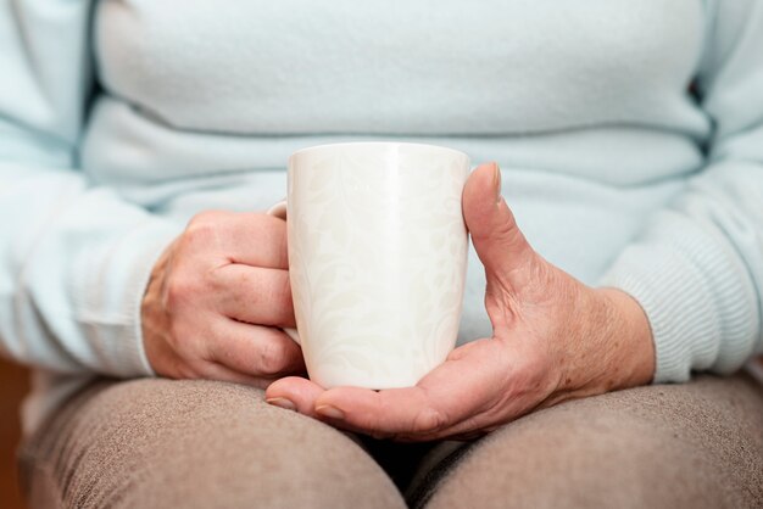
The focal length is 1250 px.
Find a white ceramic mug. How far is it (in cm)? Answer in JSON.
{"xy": [374, 259], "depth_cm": 54.8}
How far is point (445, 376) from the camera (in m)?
0.557
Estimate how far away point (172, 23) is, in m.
0.720
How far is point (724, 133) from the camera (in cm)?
78.2
